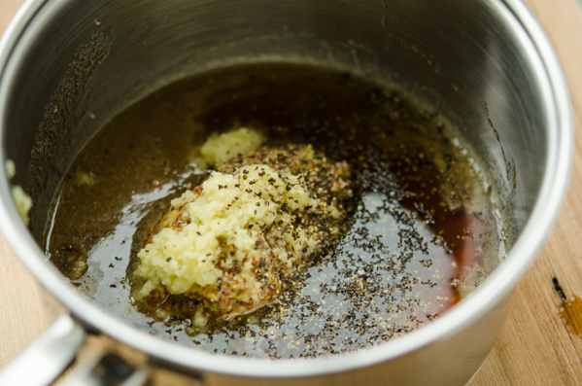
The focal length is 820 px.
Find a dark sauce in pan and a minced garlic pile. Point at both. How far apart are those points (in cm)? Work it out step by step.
Dark sauce in pan: pixel (341, 286), depth: about 24.1 cm
Minced garlic pile: pixel (246, 229), depth: about 23.4 cm
Offset in the image plane: about 3.3 cm
Depth offset = 24.1 - 23.4 = 0.7 cm
Distance = sqrt(offset in the image plane^2 + depth offset^2) = sqrt(3.3^2 + 0.7^2) = 3.4 cm
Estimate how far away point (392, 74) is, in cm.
29.1
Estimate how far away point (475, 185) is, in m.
0.269
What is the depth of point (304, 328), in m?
0.234
